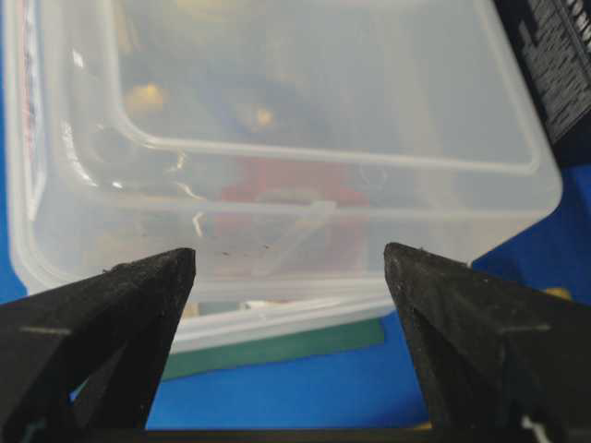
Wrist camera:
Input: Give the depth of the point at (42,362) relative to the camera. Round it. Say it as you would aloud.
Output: Eight centimetres.
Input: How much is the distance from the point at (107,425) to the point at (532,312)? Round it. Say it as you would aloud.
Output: Eight centimetres.
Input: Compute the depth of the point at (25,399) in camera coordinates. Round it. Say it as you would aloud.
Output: Eight centimetres.
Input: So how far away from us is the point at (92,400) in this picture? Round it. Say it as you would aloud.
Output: Twelve centimetres.
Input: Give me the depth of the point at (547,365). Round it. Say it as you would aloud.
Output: Eight centimetres.
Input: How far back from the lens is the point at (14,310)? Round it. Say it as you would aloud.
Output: Ten centimetres.
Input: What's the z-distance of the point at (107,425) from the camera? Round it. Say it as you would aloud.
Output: Eleven centimetres.
